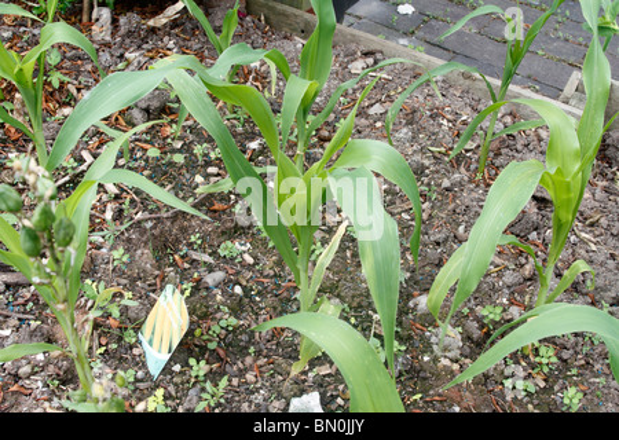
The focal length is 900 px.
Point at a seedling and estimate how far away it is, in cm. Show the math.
Position in the image: (212, 395)
Opposite edges: (197, 411), (227, 377)
Apparent size = √((227 − 197)² + (411 − 377)²) = 45 px
Actual size ≈ 6.5 cm
Depth = focal length × actual size ÷ apparent size = 900 × 6.5 ÷ 45 = 130.0 cm
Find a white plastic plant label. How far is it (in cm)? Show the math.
Position in the image: (164, 329)
Opposite edges: (153, 378), (174, 286)
Apparent size = √((174 − 153)² + (378 − 286)²) = 94 px
Actual size ≈ 13.2 cm
Depth = focal length × actual size ÷ apparent size = 900 × 13.2 ÷ 94 = 126.4 cm
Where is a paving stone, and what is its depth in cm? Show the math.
Position in the image: (385, 33)
Opposite edges: (354, 24), (421, 44)
Apparent size = √((421 − 354)² + (44 − 24)²) = 70 px
Actual size ≈ 16.5 cm
Depth = focal length × actual size ÷ apparent size = 900 × 16.5 ÷ 70 = 212.1 cm
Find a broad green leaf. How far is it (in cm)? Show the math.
Position in the image: (373, 242)
Opposite edges: (354, 171), (392, 370)
Apparent size = √((392 − 354)² + (370 − 171)²) = 203 px
Actual size ≈ 24.5 cm
Depth = focal length × actual size ÷ apparent size = 900 × 24.5 ÷ 203 = 108.6 cm
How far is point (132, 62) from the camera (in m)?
1.722
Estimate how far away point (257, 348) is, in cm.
133.4
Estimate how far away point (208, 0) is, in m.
1.904
